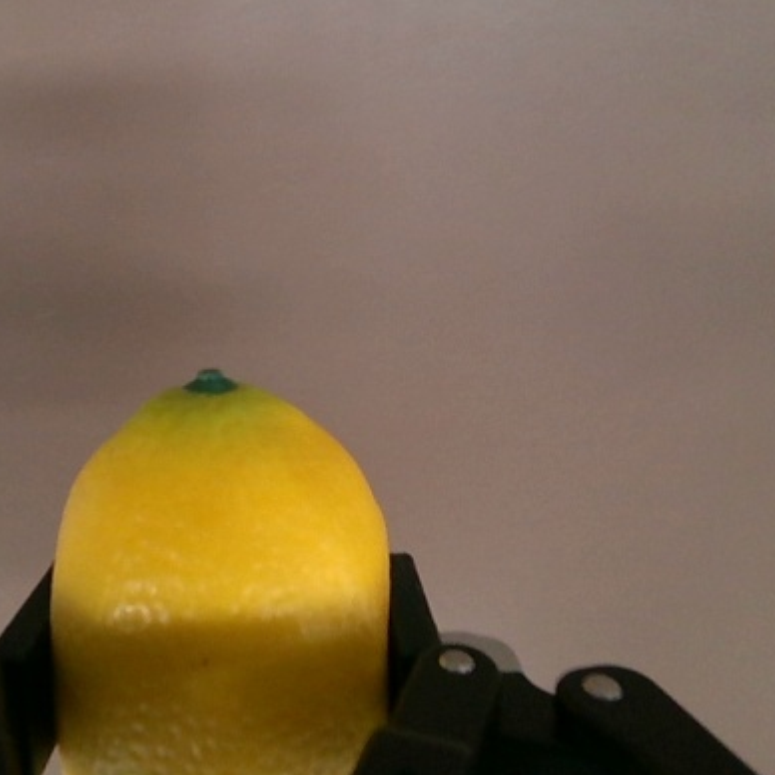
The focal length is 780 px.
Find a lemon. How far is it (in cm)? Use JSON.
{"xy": [222, 578], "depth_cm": 11.1}
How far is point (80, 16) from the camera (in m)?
0.360
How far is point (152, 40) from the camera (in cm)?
36.5
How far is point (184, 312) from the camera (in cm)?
41.4
